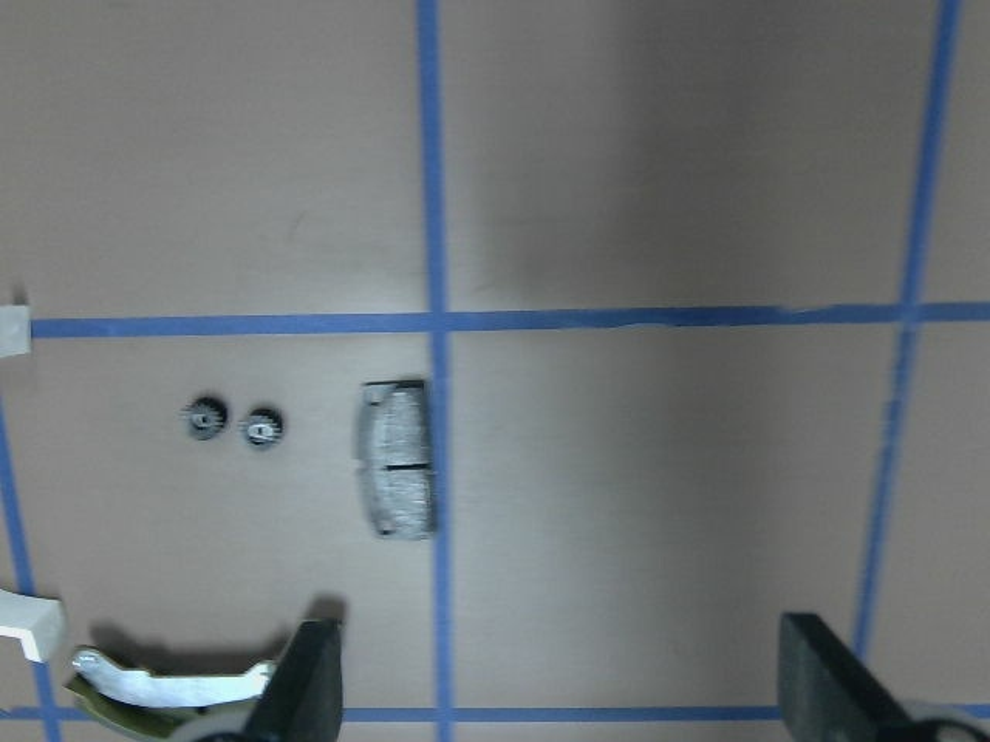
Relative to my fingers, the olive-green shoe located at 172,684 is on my left.
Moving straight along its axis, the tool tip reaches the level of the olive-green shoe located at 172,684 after 0.241m.
